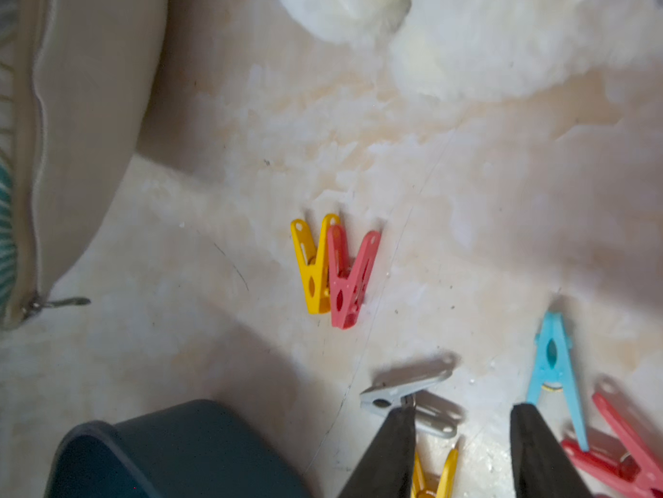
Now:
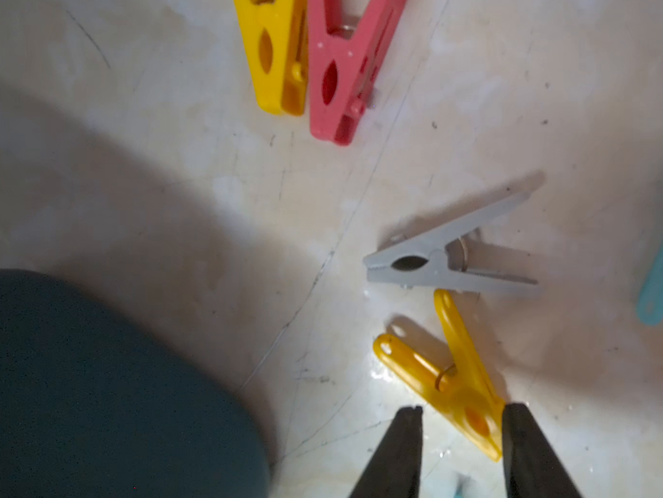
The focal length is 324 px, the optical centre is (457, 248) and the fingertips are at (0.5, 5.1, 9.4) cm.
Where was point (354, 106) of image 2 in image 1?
[352, 308]
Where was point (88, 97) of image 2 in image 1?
[238, 305]
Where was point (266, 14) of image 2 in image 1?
[311, 269]
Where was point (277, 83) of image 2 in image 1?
[317, 300]
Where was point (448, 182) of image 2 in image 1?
[406, 344]
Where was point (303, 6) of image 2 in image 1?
[327, 263]
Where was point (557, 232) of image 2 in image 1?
[468, 373]
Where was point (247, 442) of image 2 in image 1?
out of view
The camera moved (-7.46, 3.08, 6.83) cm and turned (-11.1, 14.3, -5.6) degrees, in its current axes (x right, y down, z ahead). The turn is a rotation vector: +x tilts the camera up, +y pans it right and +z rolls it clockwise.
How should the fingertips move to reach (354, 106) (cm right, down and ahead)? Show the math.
Match in image 1: (352, 308)
Lens distortion: small, but non-square pixels can throw off triangulation
Depth ≈ 10.0 cm
Right of the camera ≈ -3.2 cm
Down from the camera ≈ -4.1 cm
Offset = (right, down, depth) - fingertips = (-3.2, -4.1, 10.0) - (0.5, 5.1, 9.4) = (-3.7, -9.2, 0.6) cm
Is that point where the fingertips would close? no
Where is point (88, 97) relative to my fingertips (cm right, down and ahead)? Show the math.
Match in image 1: (238, 305)
Lens distortion: small, but non-square pixels can throw off triangulation
Depth ≈ 11.9 cm
Right of the camera ≈ -13.7 cm
Down from the camera ≈ -5.2 cm
Offset = (right, down, depth) - fingertips = (-13.7, -5.2, 11.9) - (0.5, 5.1, 9.4) = (-14.2, -10.3, 2.5) cm
Is that point where the fingertips would close? no
